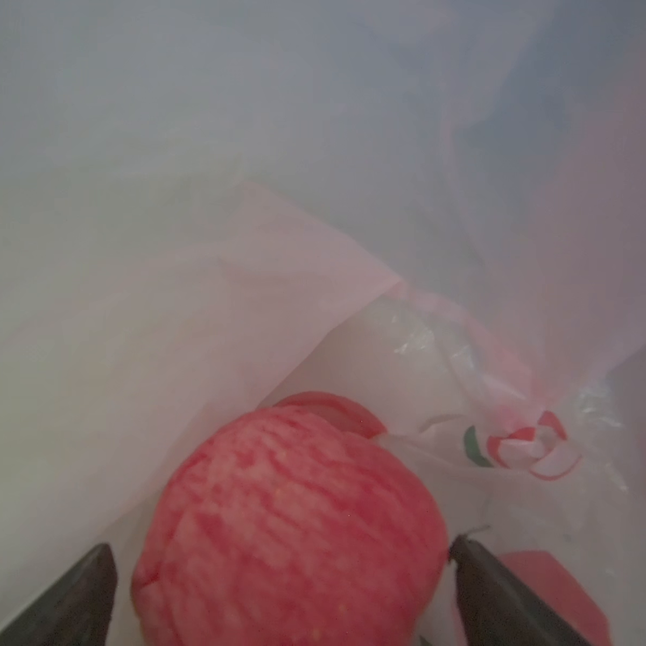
end effector line-up move for the bag located at (67, 276): Left 11 centimetres / up 4 centimetres.
the bag located at (67, 276) distance along gripper axis: 10 centimetres.
